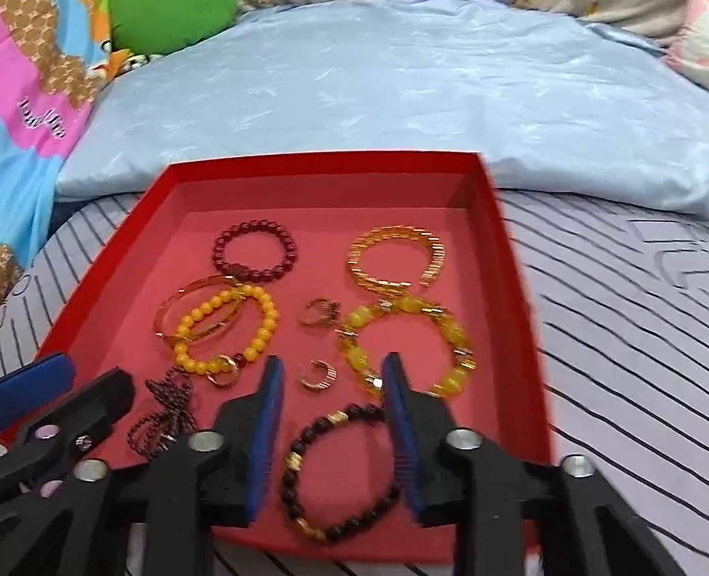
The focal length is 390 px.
> Depth-wise, which is further back, the spot at x=171, y=29 or the spot at x=204, y=528?
the spot at x=171, y=29
> Given the spot at x=74, y=17 and the spot at x=352, y=230, return the one closer to the camera.
the spot at x=352, y=230
> Is the separation between the spot at x=464, y=270 and the camera under 190 millimetres? Yes or no?
no
